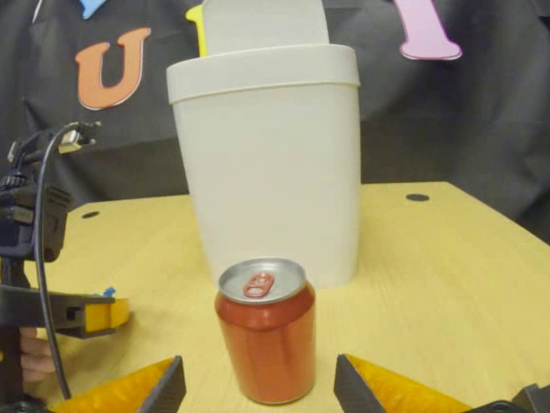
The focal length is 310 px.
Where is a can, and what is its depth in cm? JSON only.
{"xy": [267, 329], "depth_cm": 16.8}
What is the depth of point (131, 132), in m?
0.835
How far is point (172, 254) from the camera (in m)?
0.487
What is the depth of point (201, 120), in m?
0.284
